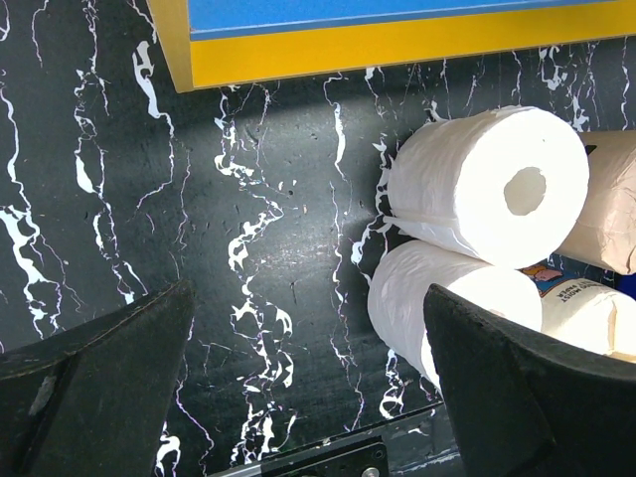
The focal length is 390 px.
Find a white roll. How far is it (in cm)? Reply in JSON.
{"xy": [489, 186], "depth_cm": 25.6}
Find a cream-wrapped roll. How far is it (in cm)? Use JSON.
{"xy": [418, 263], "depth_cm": 31.4}
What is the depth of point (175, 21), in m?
0.139
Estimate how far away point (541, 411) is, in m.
0.071
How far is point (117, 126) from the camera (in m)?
0.278
